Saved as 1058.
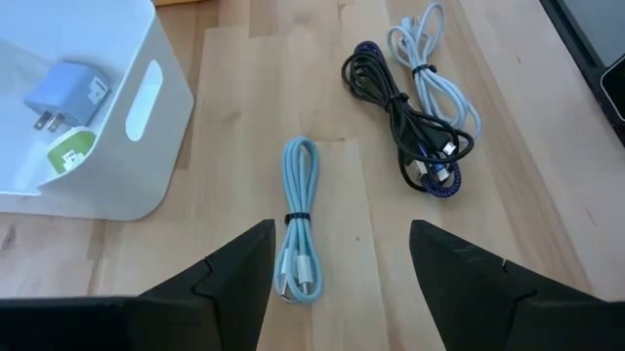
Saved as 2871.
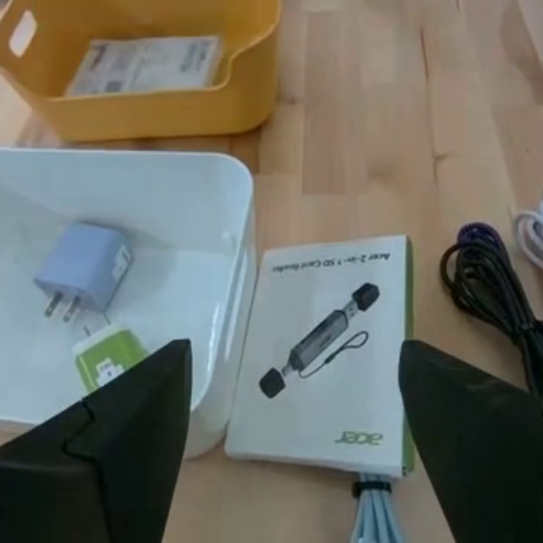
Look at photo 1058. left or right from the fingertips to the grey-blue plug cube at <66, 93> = Left.
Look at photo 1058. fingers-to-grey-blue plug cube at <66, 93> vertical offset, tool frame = Up by 3.5 centimetres.
